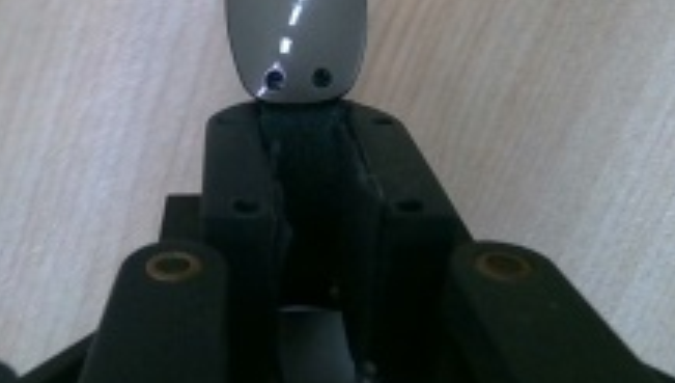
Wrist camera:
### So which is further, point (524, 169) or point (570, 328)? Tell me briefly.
The more distant is point (524, 169).

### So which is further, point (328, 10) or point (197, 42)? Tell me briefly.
The more distant is point (197, 42).

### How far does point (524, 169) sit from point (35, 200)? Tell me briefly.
About 92 millimeters, straight-line.

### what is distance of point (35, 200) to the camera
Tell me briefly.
123 millimeters, roughly.

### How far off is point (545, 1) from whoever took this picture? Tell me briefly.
The depth is 129 millimeters.

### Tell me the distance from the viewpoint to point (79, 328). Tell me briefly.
Somewhere near 127 millimeters.

